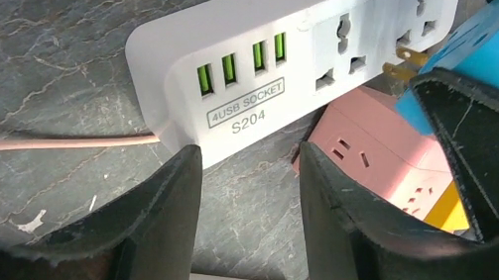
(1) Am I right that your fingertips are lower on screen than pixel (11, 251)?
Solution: no
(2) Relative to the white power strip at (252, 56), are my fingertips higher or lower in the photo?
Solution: lower
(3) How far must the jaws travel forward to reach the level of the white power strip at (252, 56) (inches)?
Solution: 1in
